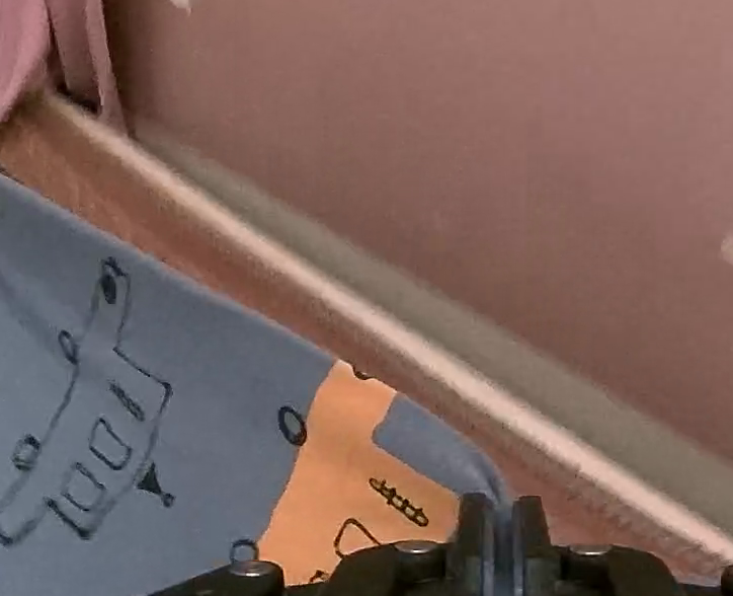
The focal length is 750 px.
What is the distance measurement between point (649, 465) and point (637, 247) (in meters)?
0.086

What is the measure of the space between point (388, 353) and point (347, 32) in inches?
6.34

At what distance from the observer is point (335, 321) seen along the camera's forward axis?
28.7 cm

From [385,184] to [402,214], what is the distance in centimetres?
1.7

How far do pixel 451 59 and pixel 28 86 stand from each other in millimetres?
256

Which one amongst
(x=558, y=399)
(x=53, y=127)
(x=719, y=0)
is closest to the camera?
(x=719, y=0)

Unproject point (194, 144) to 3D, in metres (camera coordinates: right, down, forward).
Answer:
(-0.105, -0.091, 0.441)

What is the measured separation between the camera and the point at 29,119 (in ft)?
1.346

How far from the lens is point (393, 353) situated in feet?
0.903

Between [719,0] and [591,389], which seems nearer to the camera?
[719,0]

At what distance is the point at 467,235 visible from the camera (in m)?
0.330

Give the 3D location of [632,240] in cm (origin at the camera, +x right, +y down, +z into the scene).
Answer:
(10.1, -2.3, 27.8)

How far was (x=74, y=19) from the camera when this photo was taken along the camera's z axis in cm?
41.0

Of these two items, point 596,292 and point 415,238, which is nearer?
point 596,292

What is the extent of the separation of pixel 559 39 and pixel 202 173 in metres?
0.238

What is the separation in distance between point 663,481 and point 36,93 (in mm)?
396

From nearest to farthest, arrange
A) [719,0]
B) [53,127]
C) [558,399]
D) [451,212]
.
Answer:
[719,0] → [558,399] → [451,212] → [53,127]

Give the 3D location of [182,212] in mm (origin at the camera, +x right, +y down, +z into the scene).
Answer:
(-86, -39, 343)

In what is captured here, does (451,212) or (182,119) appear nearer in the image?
(451,212)

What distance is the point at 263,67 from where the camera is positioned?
387 millimetres

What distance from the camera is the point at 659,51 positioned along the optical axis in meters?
0.241

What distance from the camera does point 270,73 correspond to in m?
0.385

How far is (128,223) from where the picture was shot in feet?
1.097
